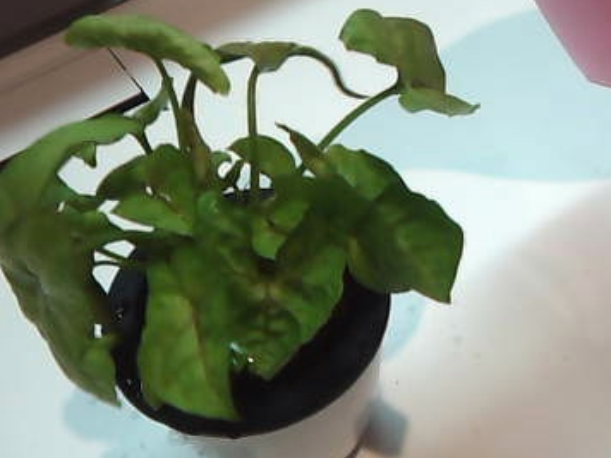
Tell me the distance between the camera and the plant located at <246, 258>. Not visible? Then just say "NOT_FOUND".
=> Roughly 0.275 m.
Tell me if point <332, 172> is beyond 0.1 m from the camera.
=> Yes.
